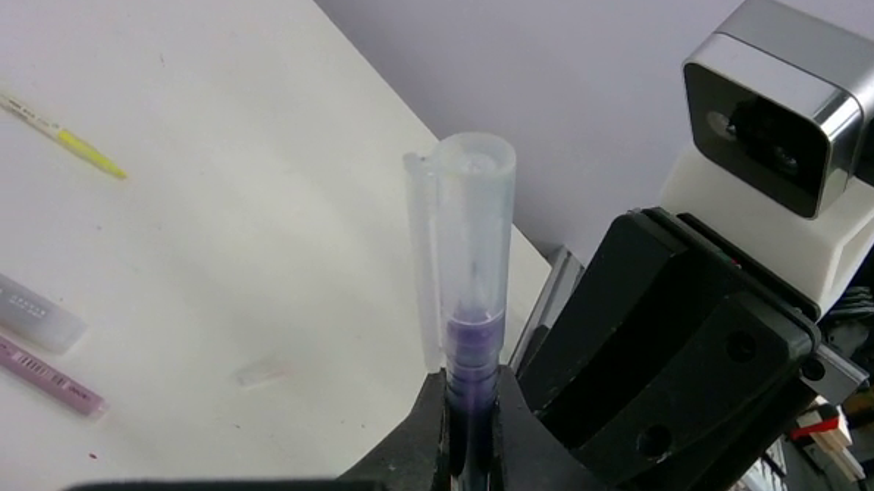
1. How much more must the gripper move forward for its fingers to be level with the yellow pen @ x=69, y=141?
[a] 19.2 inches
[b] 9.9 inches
b
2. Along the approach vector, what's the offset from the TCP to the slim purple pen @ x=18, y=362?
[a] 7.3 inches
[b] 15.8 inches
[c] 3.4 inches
c
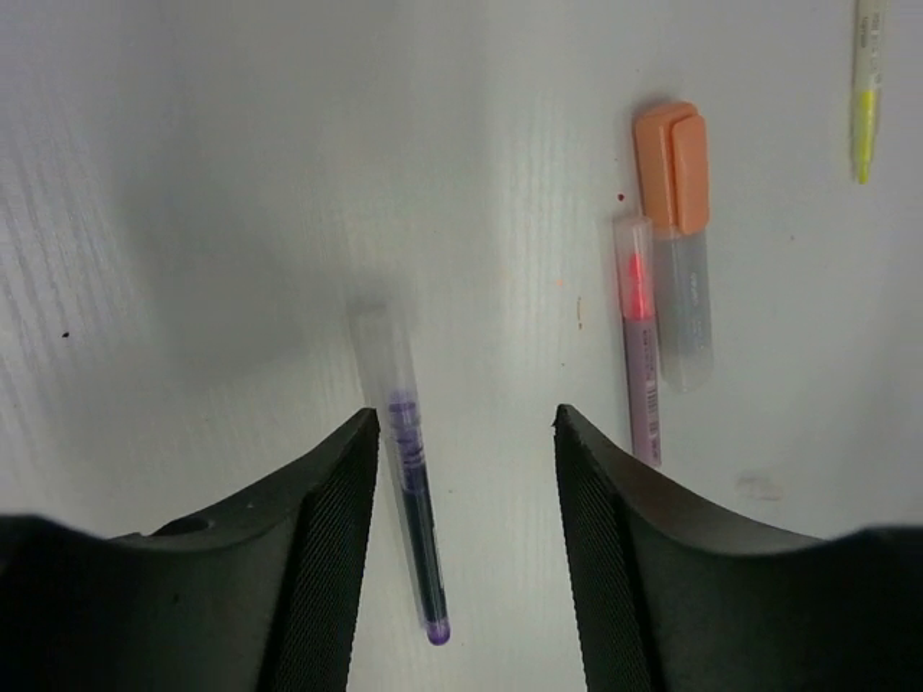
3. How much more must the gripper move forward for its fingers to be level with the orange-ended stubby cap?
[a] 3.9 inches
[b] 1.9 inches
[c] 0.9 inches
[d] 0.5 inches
a
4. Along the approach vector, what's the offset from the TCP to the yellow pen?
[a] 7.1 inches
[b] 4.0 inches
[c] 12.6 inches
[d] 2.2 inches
a
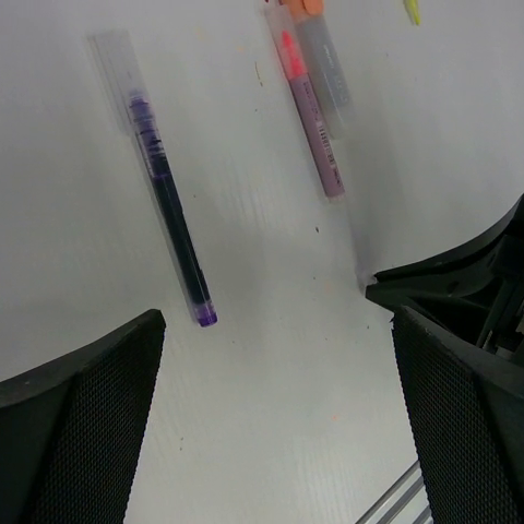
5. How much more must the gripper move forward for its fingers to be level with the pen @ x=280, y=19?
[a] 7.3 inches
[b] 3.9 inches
a
